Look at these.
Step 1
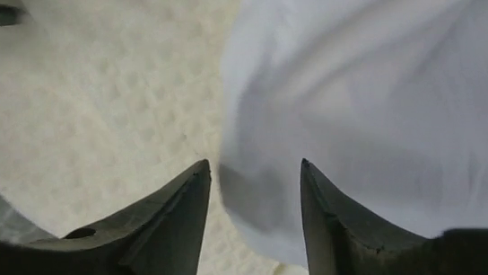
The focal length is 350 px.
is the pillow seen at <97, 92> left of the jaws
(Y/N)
Y
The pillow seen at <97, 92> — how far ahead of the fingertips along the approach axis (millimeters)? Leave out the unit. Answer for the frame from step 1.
62
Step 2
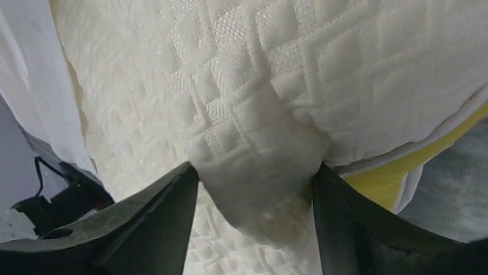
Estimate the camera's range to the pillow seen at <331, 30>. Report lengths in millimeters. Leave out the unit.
96
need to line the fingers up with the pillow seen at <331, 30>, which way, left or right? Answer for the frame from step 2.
right
